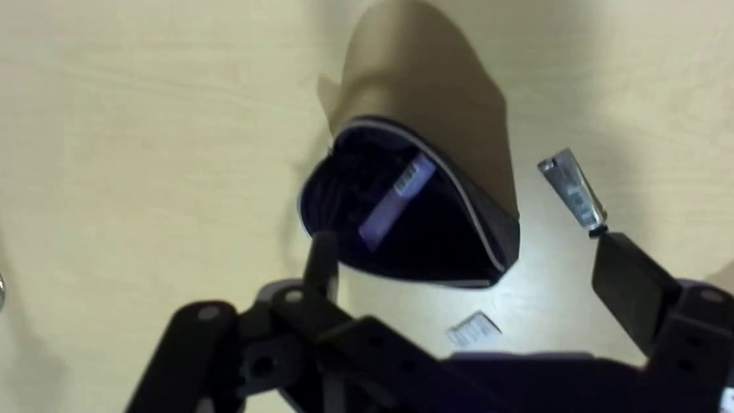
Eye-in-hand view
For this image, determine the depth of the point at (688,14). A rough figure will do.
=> Around 343mm.
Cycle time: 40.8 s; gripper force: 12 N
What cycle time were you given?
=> 40.8 s
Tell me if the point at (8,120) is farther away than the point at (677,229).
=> Yes
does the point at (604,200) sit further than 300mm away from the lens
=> Yes
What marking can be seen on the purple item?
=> It has a pale label with a barcode of dark lines.
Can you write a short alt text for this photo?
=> A black robot gripper reaches over a pale wooden table with an open dark pouch and a few small items.
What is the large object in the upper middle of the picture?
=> It is a zippered pouch, like a pencil case, lying open with a dark interior.
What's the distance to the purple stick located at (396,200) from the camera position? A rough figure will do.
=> That's 402mm.
